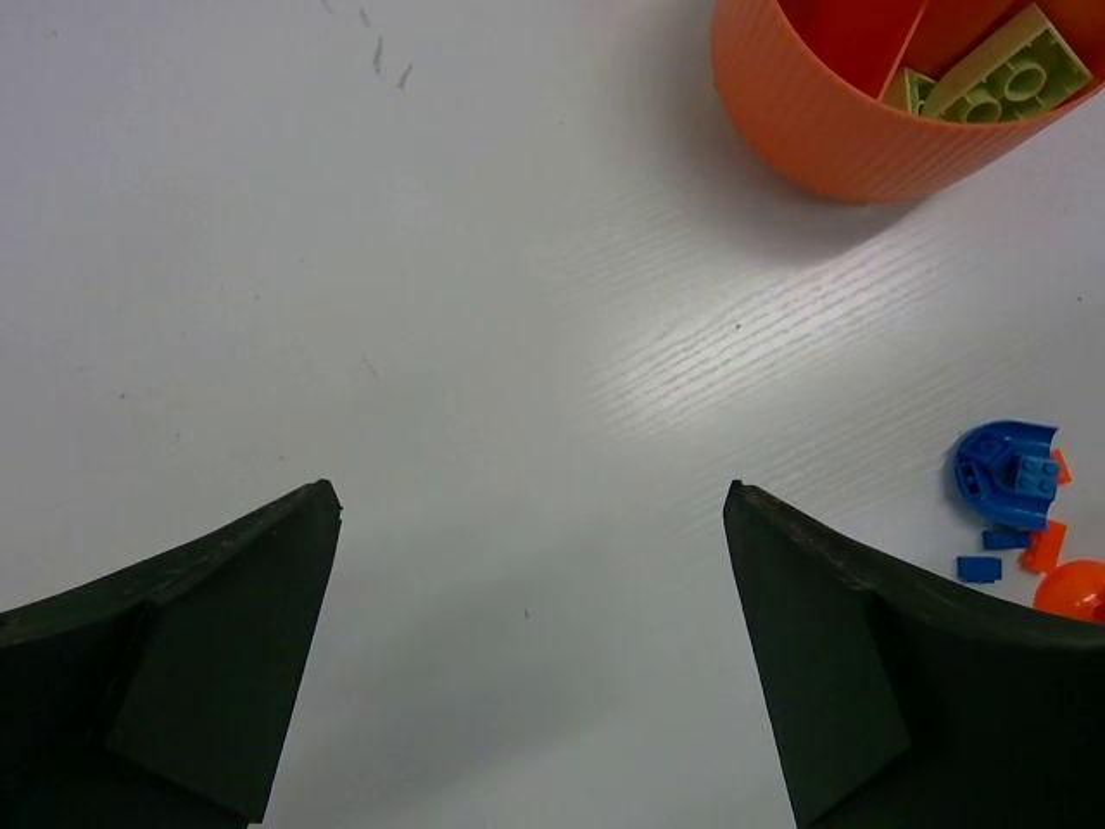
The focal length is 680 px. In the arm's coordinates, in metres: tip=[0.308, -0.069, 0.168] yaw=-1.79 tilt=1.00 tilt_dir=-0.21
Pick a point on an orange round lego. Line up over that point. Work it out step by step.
Orange round lego: at (1073, 591)
Spot straight below the gripper: (551, 500)
Error right in the picture ≈ 0.235 m
Error up in the picture ≈ -0.044 m
Picture right, in the arm's axes = (cos(yaw), sin(yaw)) = (cos(-1.79), sin(-1.79)) = (-0.217, -0.976)
Picture up, in the arm's axes = (-sin(yaw), cos(yaw)) = (0.976, -0.217)
Move = error right · picture right + error up · picture up = 0.235 · (-0.217, -0.976) + (-0.044) · (0.976, -0.217) = (-0.094, -0.220) m
Goal = tip + move = (0.308, -0.069) + (-0.094, -0.220) = (0.214, -0.289) m
Length of the move = √((-0.094)² + (-0.220)²) = 0.239 m
Lined up before moving (within 0.02 m)? 0.239 ≥ 0.02, so no
